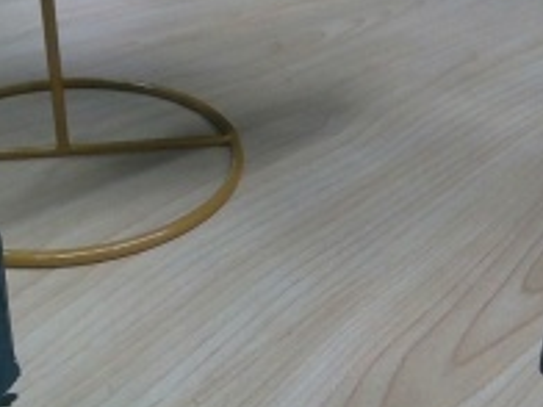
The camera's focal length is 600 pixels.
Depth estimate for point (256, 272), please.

215 millimeters

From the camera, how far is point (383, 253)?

231 millimeters

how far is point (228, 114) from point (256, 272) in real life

128 millimeters

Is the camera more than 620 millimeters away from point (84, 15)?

no

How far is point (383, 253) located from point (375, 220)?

22 millimeters

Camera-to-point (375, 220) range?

249 millimeters

